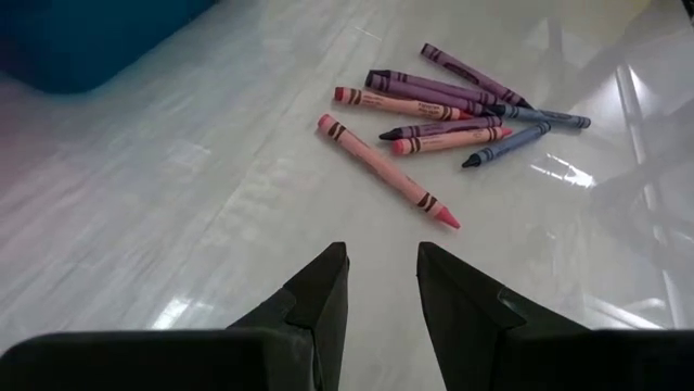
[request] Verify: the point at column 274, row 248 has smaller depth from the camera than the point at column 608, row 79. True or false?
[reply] true
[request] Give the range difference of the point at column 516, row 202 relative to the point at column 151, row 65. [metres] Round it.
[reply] 0.03 m
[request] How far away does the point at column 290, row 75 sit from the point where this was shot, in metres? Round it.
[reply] 0.20 m
